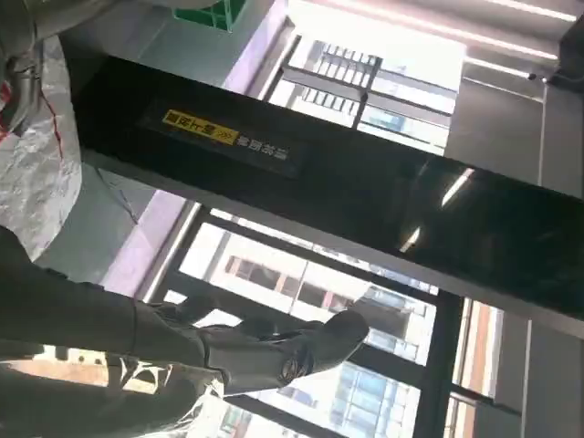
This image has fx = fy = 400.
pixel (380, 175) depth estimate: 45 centimeters
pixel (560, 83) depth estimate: 314 centimeters
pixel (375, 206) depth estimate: 43 centimeters
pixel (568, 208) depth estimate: 44 centimeters
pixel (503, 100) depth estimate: 312 centimeters
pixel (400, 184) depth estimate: 44 centimeters
